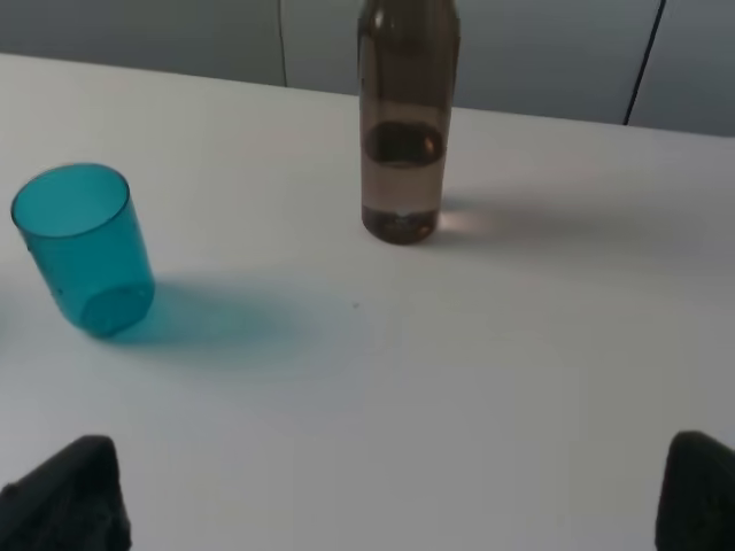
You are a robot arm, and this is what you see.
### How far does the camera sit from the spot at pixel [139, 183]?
55 cm

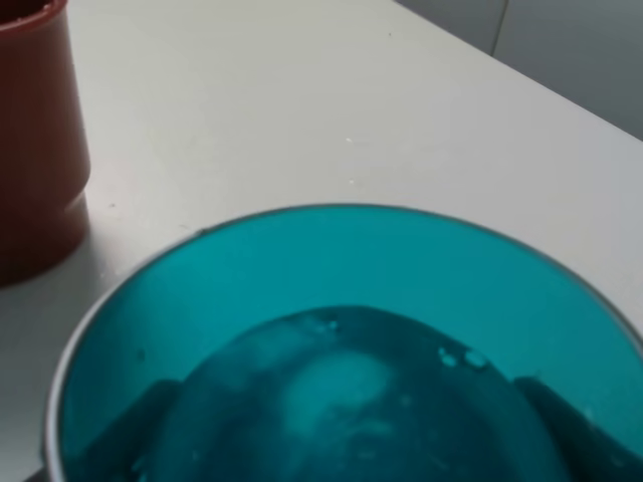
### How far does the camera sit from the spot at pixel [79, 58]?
35 cm

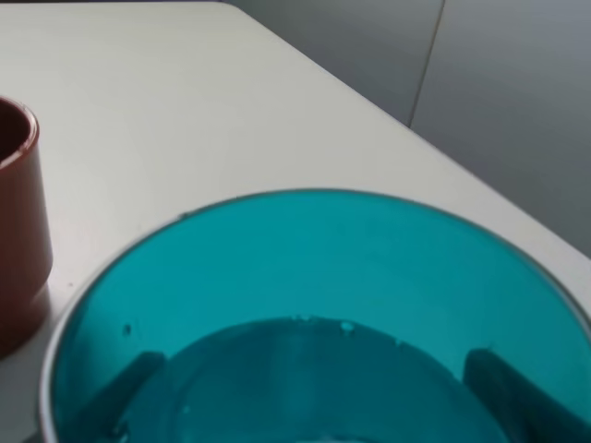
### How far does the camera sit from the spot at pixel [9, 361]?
23 cm

